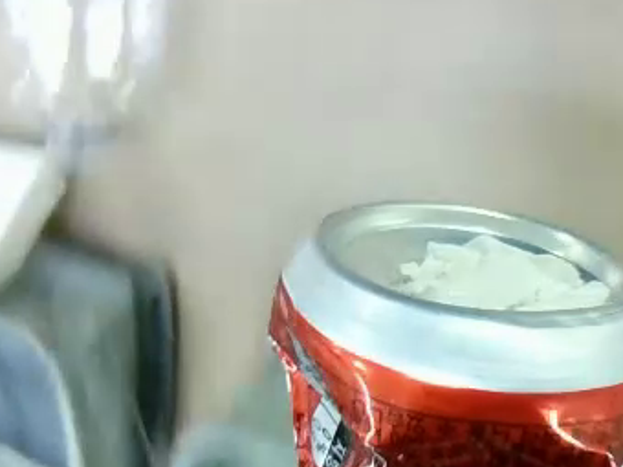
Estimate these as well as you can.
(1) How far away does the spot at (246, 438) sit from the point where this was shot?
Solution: Close to 26.5 cm.
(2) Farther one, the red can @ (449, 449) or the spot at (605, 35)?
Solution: The spot at (605, 35) is the more distant one.
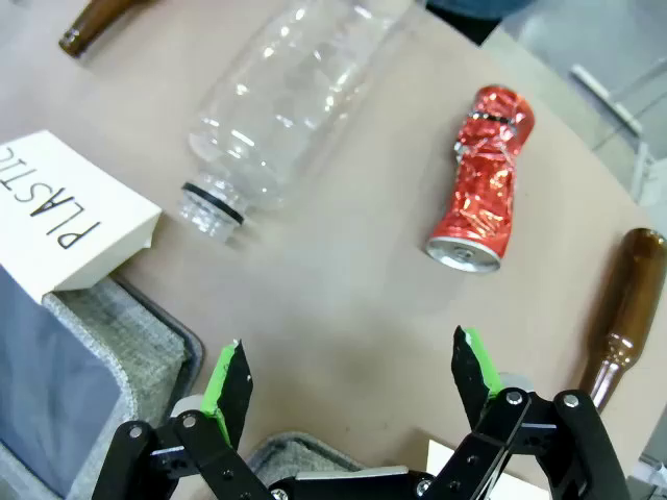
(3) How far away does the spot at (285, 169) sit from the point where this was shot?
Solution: Close to 25.8 cm.
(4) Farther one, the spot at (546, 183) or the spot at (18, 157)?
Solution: The spot at (546, 183) is the more distant one.
